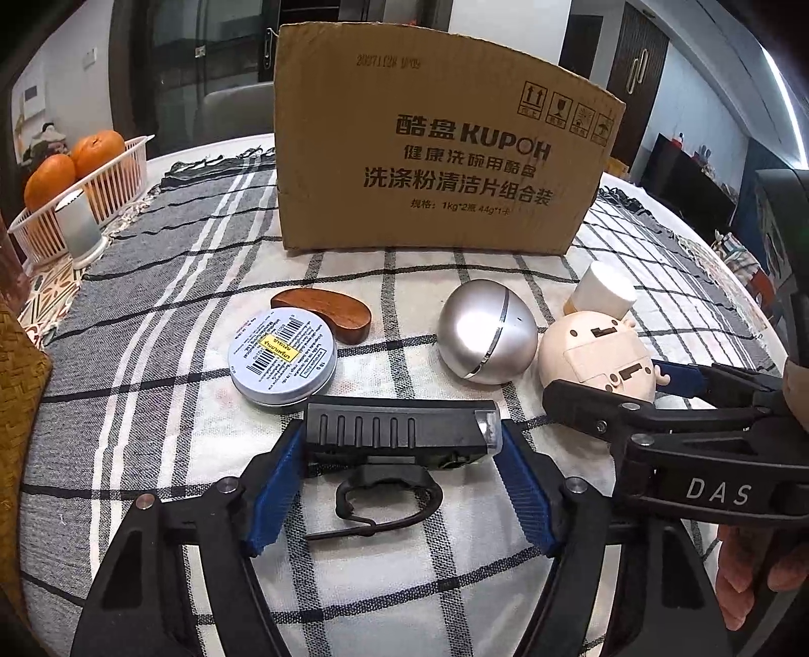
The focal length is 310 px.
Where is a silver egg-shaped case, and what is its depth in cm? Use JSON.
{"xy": [486, 339], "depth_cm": 13.3}
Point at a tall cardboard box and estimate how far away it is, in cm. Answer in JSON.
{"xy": [445, 152], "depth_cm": 15.5}
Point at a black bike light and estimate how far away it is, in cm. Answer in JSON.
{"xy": [400, 430], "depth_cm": 10.3}
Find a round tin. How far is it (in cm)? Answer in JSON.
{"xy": [283, 354], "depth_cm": 12.5}
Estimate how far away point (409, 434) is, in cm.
10.3
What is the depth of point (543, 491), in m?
0.072
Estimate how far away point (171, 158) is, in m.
0.381
